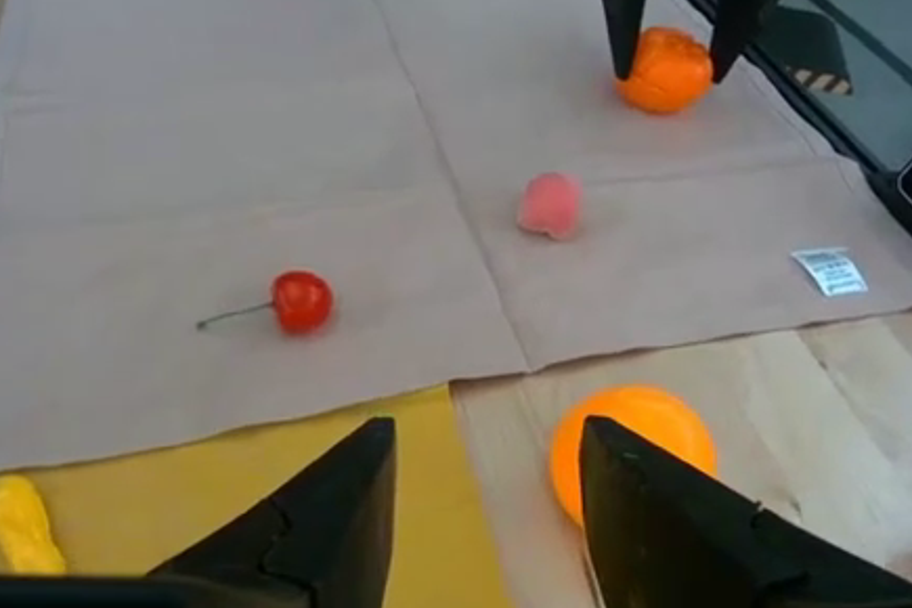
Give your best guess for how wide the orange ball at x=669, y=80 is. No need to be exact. About 45 millimeters
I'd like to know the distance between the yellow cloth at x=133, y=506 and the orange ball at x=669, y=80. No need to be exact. About 342 millimeters
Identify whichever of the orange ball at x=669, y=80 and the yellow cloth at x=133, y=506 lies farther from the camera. The orange ball
